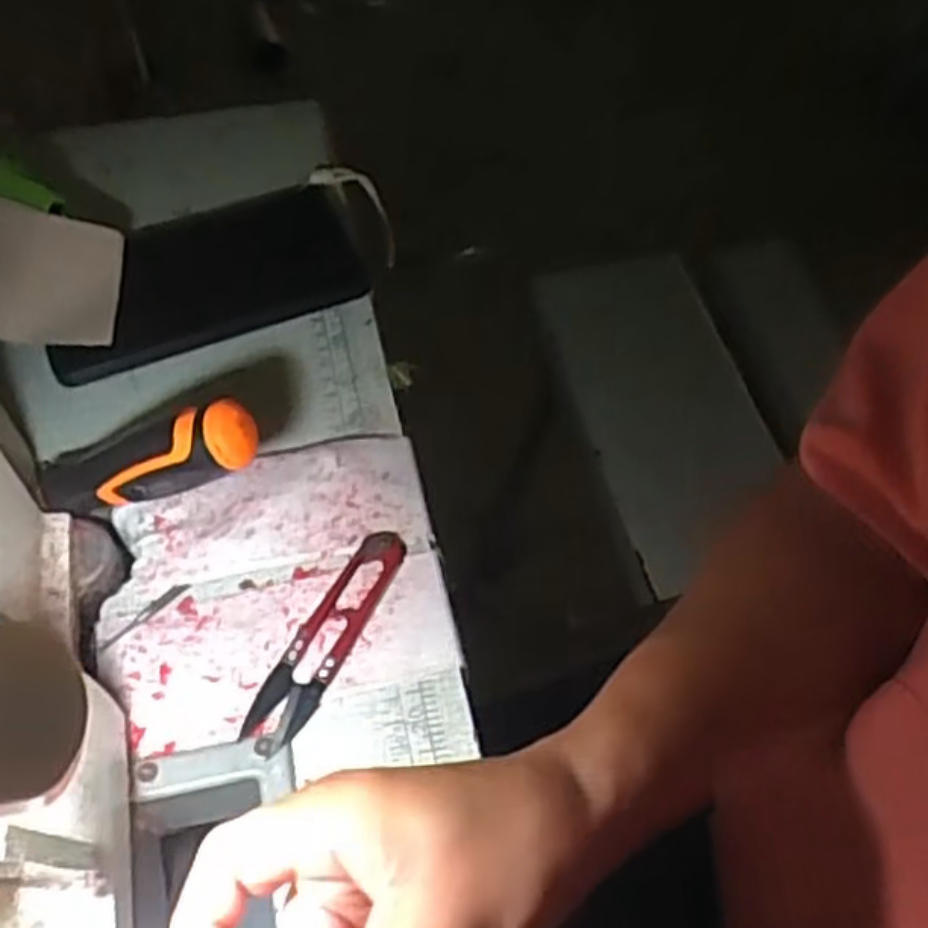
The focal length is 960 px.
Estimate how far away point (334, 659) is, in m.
0.401
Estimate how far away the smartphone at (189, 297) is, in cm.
51.4
